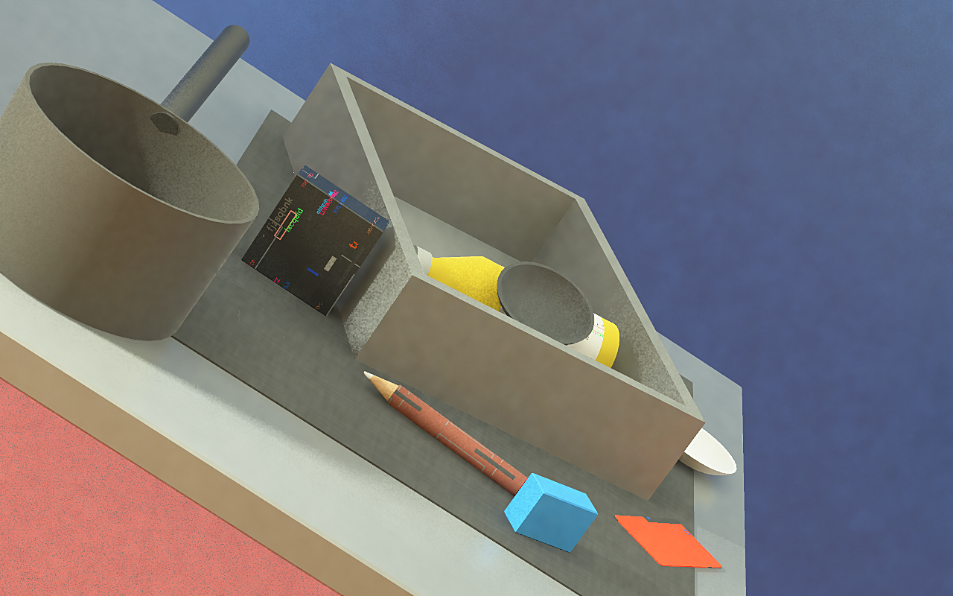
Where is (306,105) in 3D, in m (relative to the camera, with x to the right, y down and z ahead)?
(-0.139, -0.158, 2.136)

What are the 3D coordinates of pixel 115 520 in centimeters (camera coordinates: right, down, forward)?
(-49.3, 30.3, 356.1)

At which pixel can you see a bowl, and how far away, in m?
[545, 302], 1.968 m

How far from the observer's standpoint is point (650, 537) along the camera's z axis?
1.867 m

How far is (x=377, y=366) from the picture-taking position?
1831 millimetres

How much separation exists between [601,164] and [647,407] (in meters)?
2.462

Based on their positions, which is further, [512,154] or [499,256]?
[512,154]

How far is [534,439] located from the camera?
1.886m

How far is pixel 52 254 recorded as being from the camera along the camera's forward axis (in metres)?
1.589

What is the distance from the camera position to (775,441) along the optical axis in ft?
14.467

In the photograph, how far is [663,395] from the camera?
1903 millimetres

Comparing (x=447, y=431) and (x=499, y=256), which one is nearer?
(x=447, y=431)

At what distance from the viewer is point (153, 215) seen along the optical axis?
5.186 ft

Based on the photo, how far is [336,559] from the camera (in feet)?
5.125

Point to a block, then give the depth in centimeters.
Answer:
[550, 512], 173.0 centimeters

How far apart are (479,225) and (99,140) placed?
0.547 metres

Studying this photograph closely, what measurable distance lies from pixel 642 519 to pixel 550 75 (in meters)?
2.478

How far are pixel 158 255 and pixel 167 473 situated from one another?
0.138 meters

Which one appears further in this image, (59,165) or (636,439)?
(636,439)
